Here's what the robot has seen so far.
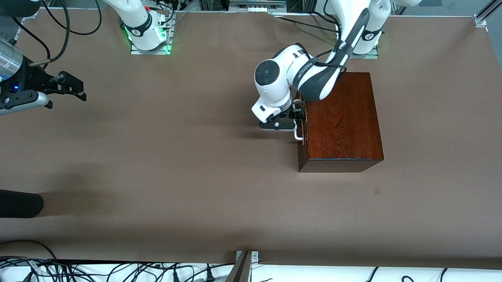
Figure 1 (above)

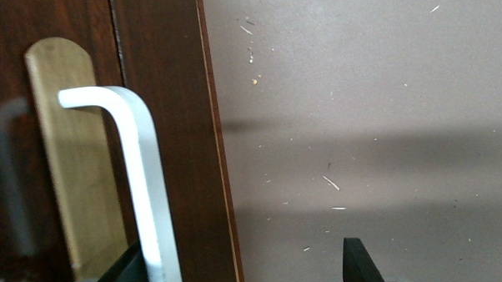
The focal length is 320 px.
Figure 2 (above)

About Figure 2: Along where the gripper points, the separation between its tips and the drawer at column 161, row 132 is 3.3 centimetres.
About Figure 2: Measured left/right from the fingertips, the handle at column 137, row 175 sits 3.8 centimetres to the left.
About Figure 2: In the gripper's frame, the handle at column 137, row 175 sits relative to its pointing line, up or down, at 4.9 centimetres up.
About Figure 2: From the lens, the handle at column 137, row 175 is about 12.0 centimetres away.
